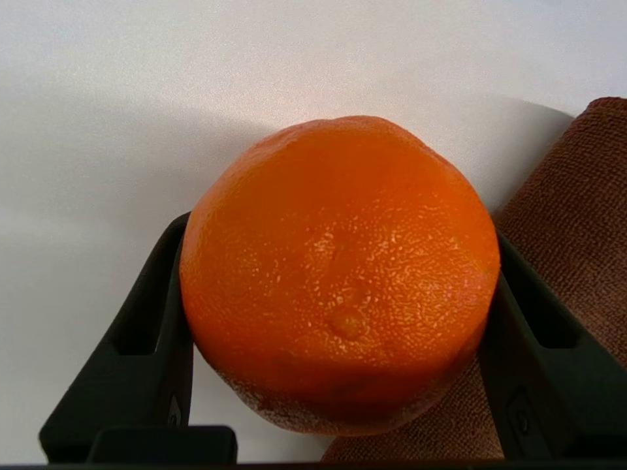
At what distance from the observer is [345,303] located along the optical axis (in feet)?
0.239

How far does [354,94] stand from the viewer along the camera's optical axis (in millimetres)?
137

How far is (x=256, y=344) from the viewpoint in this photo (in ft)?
0.246

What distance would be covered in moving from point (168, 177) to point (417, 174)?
86 mm

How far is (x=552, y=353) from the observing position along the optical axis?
0.253 feet

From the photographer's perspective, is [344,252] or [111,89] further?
[111,89]

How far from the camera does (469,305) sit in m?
0.080

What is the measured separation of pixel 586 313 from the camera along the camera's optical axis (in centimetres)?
12.1

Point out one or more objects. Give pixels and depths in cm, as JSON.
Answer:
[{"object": "brown towel", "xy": [614, 235], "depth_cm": 11.8}]

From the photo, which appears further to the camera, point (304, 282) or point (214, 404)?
point (214, 404)

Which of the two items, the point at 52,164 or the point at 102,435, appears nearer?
the point at 102,435

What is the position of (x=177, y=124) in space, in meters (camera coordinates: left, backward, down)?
(0.043, -0.132, -0.035)

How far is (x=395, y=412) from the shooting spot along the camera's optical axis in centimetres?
8.0

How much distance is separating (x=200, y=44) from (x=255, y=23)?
1.8 centimetres

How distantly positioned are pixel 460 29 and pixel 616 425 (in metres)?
0.120

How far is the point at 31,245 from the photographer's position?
132 mm

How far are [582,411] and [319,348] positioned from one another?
4.3 cm

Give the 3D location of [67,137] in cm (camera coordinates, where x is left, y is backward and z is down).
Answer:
(7.7, -12.8, -3.0)
